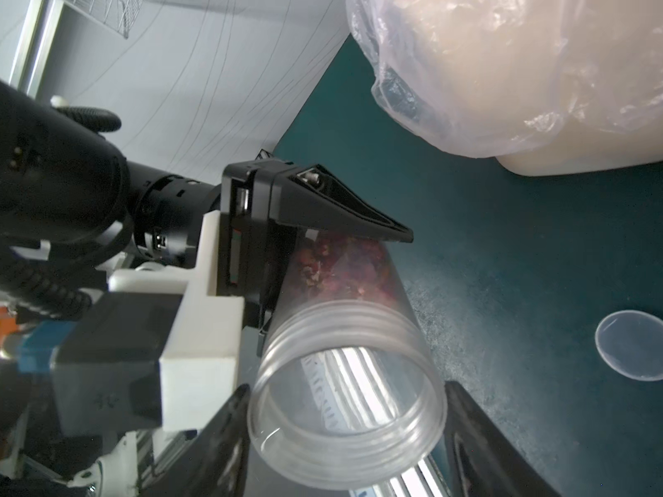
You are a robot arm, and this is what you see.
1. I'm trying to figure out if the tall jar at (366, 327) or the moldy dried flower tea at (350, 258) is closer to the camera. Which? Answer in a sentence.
The tall jar is the nearer one.
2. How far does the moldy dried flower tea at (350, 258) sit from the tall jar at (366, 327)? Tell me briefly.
5.0 cm
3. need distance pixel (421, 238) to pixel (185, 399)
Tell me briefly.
Roughly 36.2 cm.
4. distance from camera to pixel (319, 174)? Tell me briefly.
Close to 16.1 cm.
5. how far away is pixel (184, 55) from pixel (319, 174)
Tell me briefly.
52.2 cm
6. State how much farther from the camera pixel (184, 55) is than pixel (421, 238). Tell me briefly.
About 11.5 cm further away.
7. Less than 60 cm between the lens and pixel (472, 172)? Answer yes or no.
yes
